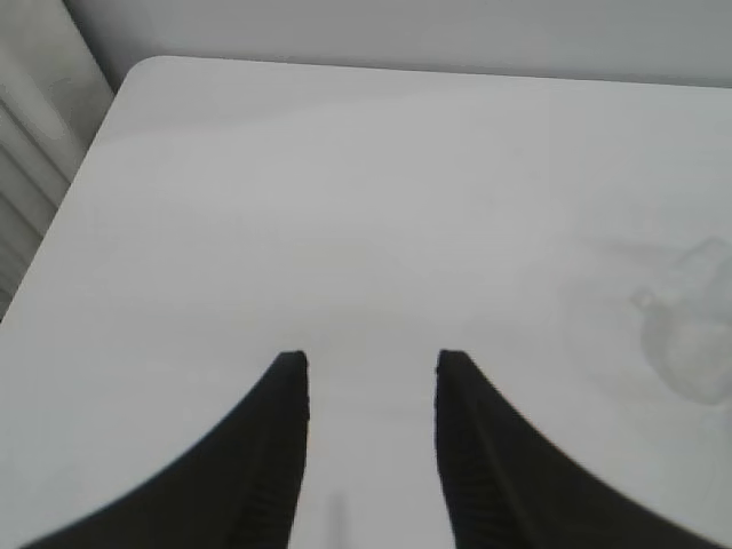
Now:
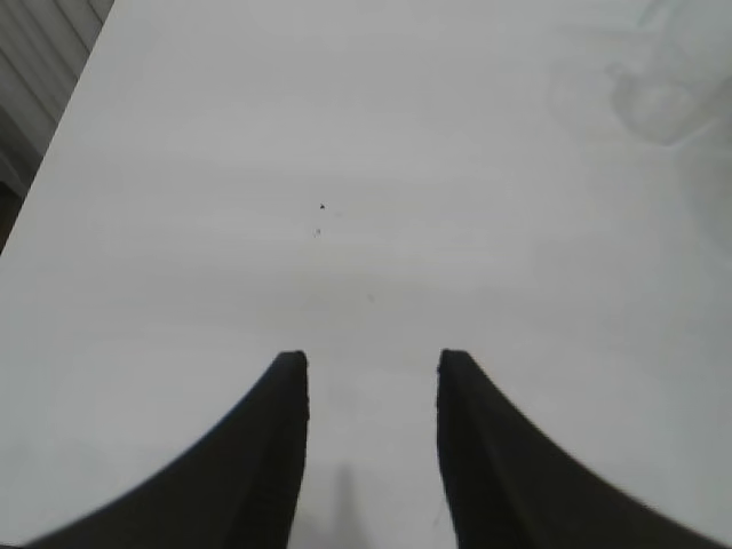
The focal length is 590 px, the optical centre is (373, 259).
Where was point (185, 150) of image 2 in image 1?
[125, 414]
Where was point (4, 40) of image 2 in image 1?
out of view
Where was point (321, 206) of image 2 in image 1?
hidden
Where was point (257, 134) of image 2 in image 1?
[216, 390]
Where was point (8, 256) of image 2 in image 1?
out of view
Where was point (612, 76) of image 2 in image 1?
[639, 310]
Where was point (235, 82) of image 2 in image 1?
[192, 317]
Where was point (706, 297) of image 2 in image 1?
out of view
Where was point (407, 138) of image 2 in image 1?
[398, 397]
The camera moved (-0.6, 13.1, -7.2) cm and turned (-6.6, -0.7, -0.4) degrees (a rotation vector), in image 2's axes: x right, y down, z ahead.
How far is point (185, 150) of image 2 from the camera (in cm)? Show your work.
Match in image 1: (125, 414)
Lens distortion: small
Corrected for the turn = (125, 414) rotated by (6.6, 0.7, 0.4) degrees = (138, 341)
Shift in y = 341 − 150 = 191 px
Pixels from centre = 341 − 259 = 82 px
Depth = (focal length × move down − pixels from centre × move ahead) / shift = (590 × 13.1 − 82 × (-7.2)) / 191 = (7729 − (-590.4)) / 191 = 8319.4 / 191 = 43.6 cm
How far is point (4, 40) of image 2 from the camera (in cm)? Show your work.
Match in image 1: out of view, so can't triangulate
Depth ≈ 50.0 cm
